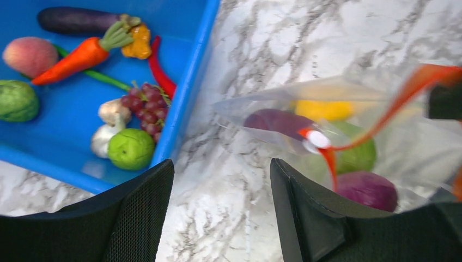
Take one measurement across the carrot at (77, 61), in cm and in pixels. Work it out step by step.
Actual span ≈ 18.0 cm
Edges: (41, 84), (126, 30)
Apparent span = sqrt((126 - 41)^2 + (84 - 30)^2) = 101 px
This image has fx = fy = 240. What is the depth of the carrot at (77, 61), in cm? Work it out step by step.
Depth = focal length * actual span / apparent span = 240 * 18.0 / 101 = 42.8 cm
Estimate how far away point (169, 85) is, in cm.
39.0
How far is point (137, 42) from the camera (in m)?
0.410
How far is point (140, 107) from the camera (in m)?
0.383
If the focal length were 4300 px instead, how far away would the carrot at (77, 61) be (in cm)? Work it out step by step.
Depth = focal length * actual span / apparent span = 4300 * 18.0 / 101 = 766.3 cm
